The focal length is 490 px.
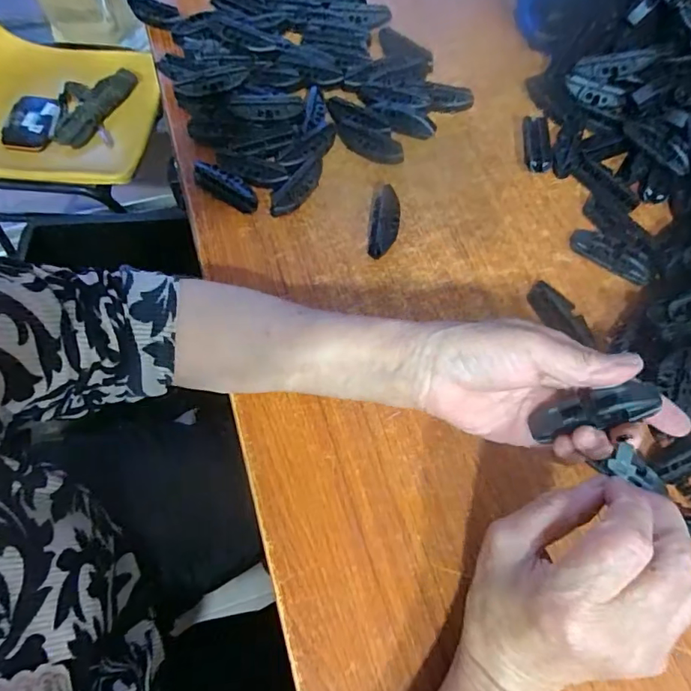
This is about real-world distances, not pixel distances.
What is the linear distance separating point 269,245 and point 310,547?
25.0 cm

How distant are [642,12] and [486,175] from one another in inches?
8.71

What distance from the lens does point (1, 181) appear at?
0.85m

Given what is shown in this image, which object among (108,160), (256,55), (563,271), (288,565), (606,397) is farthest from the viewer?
(108,160)

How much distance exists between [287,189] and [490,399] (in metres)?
0.26

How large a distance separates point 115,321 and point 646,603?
325mm

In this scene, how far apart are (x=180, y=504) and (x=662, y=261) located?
0.47m

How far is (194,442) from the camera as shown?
482 millimetres

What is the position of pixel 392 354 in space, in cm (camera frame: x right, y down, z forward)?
(3.0, 0.6, 31.4)

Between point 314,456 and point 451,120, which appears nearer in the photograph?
point 314,456

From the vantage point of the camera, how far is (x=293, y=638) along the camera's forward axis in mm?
307

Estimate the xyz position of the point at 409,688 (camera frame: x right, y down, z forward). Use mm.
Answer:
(38, 204, 295)

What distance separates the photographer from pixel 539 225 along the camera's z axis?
0.46 meters

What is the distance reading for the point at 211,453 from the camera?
481 mm

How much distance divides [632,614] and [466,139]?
1.409 feet

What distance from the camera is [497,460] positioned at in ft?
1.18

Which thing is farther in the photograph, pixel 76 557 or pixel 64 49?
pixel 64 49

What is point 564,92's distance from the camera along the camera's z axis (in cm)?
50.1

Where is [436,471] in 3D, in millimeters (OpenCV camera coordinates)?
(65, 90, 356)

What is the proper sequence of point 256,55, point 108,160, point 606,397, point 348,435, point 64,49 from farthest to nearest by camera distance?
point 64,49
point 108,160
point 256,55
point 348,435
point 606,397

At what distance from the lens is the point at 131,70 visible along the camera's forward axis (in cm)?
97.1

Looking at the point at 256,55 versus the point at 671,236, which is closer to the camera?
the point at 671,236

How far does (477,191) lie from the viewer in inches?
18.44
